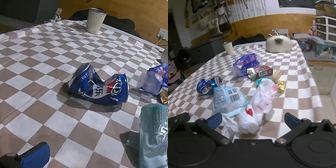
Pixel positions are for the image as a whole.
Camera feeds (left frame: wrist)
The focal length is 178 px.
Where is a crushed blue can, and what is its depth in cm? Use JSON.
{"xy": [99, 87], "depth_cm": 28.8}
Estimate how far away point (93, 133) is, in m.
0.252
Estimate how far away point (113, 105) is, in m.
0.328
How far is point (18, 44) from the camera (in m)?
0.416
